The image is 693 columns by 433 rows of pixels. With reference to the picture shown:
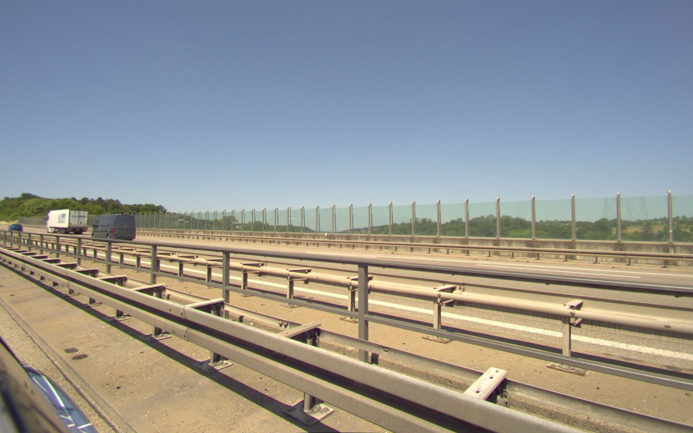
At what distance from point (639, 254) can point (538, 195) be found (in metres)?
5.59

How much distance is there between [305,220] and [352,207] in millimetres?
5995

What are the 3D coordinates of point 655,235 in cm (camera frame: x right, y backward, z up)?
(1532, -1755, -96)

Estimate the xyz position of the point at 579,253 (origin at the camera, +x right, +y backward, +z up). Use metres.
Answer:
(12.23, -18.44, -1.92)

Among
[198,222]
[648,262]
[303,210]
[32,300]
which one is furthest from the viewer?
[198,222]

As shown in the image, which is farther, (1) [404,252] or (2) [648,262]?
(1) [404,252]

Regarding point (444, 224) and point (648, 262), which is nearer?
point (648, 262)

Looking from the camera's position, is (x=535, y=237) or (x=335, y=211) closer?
(x=535, y=237)

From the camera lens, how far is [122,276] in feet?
30.3

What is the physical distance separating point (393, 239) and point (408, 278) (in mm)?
16098

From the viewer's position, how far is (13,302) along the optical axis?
631cm

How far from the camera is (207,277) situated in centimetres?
967

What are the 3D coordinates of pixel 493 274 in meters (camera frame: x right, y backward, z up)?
(5.45, -12.91, -2.05)

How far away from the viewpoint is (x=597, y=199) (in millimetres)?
19196

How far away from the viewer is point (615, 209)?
1871 centimetres

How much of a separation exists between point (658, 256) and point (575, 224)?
3999 mm

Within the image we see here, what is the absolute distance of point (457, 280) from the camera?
10831 millimetres

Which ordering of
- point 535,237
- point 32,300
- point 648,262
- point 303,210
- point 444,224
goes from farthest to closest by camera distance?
point 303,210 > point 444,224 > point 535,237 > point 648,262 > point 32,300

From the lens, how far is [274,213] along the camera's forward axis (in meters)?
37.0

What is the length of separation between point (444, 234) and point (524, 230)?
17.3ft

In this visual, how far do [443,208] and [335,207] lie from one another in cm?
997

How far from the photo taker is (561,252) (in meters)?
19.0

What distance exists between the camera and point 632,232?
18.1 meters
